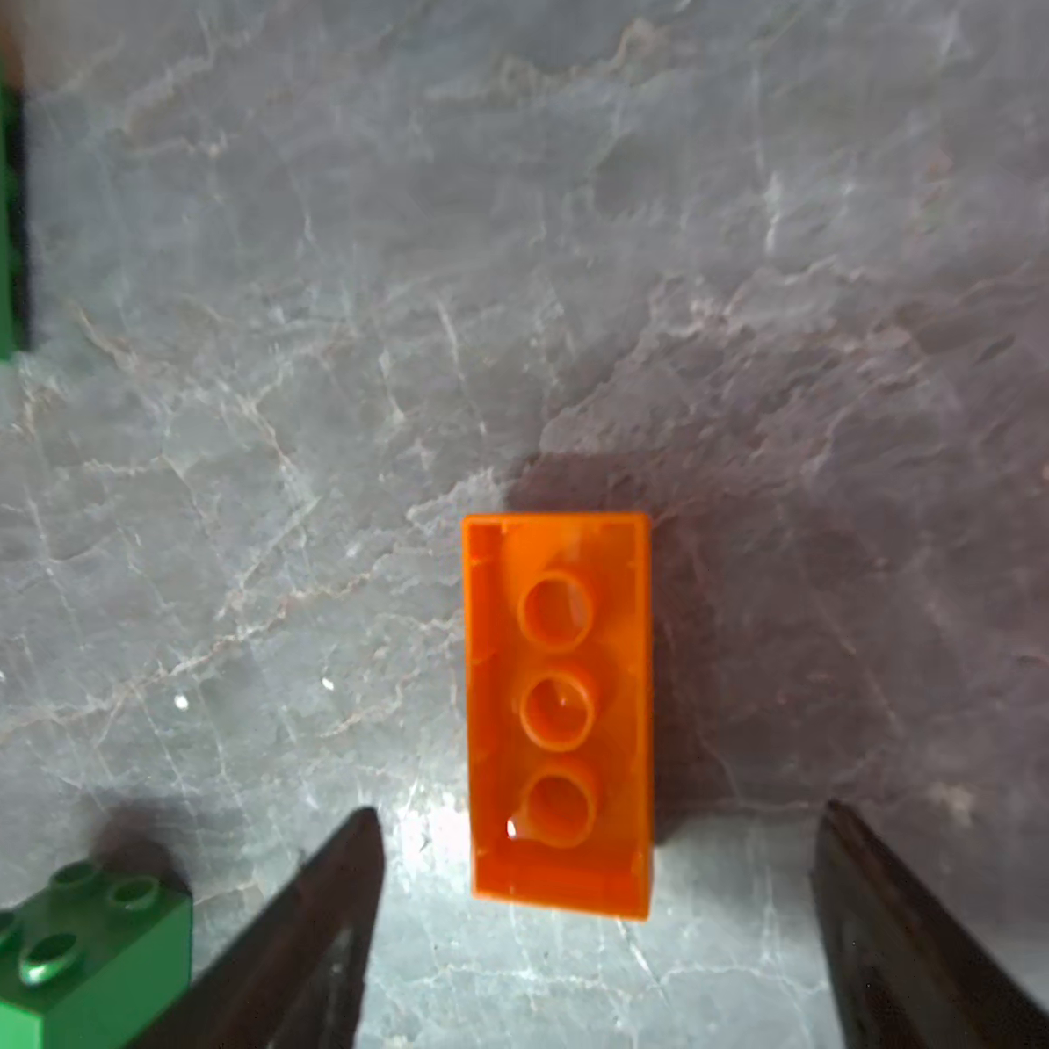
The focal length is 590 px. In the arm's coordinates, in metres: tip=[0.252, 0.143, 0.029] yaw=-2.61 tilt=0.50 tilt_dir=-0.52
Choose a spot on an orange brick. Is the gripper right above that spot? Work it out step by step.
Orange brick: at (553, 571)
Where the gripper would land: (599, 816)
Error right in the picture ≈ -0.008 m
Error up in the picture ≈ 0.040 m
Picture right, in the arm's axes = (cos(yaw), sin(yaw)) = (cos(-2.61), sin(-2.61)) = (-0.862, -0.507)
Picture up, in the arm's axes = (-sin(yaw), cos(yaw)) = (0.507, -0.862)
Move = error right × picture right + error up × picture up = -0.008 × (-0.862, -0.507) + 0.040 × (0.507, -0.862) = (0.027, -0.030) m
New position = tip + move = (0.252, 0.143) + (0.027, -0.030) = (0.279, 0.113) m
Length of the move = √(0.027² + (-0.030)²) = 0.040 m
Lined up (within 0.02 m)? 0.040 ≥ 0.02, so no
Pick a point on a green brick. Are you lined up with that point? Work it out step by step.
Green brick: at (67, 970)
Where the gripper would land: (599, 816)
Error right in the picture ≈ -0.104 m
Error up in the picture ≈ -0.035 m
Picture right, in the arm's axes = (cos(yaw), sin(yaw)) = (cos(-2.61), sin(-2.61)) = (-0.862, -0.507)
Picture up, in the arm's axes = (-sin(yaw), cos(yaw)) = (0.507, -0.862)
Move = error right × picture right + error up × picture up = -0.104 × (-0.862, -0.507) + (-0.035) × (0.507, -0.862) = (0.072, 0.083) m
New position = tip + move = (0.252, 0.143) + (0.072, 0.083) = (0.324, 0.226) m
Length of the move = √(0.072² + 0.083²) = 0.110 m
Lined up (within 0.02 m)? 0.110 ≥ 0.02, so no
